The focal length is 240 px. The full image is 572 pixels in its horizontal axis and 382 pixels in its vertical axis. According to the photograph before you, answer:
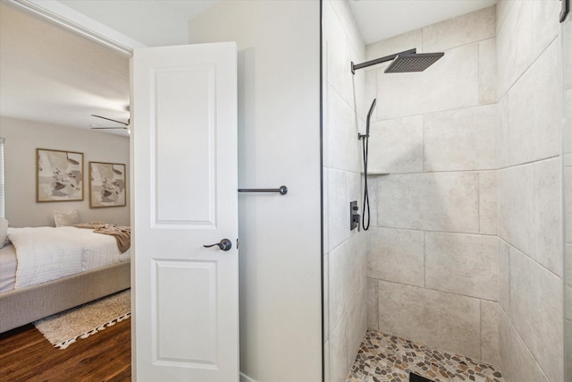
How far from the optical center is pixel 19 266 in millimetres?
2305

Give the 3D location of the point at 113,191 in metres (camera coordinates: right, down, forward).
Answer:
(-3.90, 0.00, 5.42)

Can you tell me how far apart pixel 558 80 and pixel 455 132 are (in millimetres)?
832

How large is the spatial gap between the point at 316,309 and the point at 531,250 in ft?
3.38

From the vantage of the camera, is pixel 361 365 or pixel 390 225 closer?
pixel 361 365

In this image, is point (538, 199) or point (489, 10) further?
point (489, 10)

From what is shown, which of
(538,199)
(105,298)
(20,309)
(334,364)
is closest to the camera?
(538,199)

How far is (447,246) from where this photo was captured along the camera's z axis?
172 cm

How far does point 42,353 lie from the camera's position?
1922 millimetres

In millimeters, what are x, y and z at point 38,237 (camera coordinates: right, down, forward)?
(-2846, 535, 2770)

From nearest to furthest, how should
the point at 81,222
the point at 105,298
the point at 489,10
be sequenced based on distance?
1. the point at 489,10
2. the point at 105,298
3. the point at 81,222

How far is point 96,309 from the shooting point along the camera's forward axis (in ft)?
8.68

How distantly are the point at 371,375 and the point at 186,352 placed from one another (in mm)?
1147

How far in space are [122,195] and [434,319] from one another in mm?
6279

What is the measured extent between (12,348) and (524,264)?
366 centimetres

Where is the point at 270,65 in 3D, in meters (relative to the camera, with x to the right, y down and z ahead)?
(-0.09, -0.70, 1.35)

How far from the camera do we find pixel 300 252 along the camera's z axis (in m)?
1.29

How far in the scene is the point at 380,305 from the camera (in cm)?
194

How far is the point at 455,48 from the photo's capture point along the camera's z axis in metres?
1.66

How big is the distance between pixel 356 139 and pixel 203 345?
1.66 meters

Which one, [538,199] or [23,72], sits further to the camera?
[23,72]

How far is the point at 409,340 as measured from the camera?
183 centimetres

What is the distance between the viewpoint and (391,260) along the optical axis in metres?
1.90
